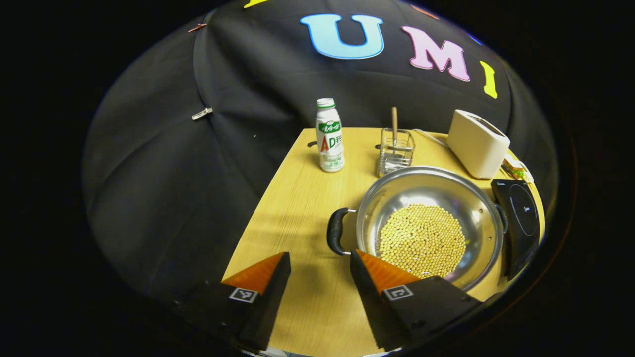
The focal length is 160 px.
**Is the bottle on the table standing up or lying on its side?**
Standing upright

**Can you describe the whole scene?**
A two-fingered gripper with orange and black fingers reaches toward a light wooden table. On the table are a steel pot holding many small golden balls, a white bottle with green and red markings, a wire holder with a stick in it, a white boxy appliance and a flat black panel. Behind it hangs dark cloth with colorful letters on it.

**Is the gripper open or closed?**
The gripper is open, with a gap between its two fingers.

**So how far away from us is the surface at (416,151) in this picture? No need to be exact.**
Roughly 44cm

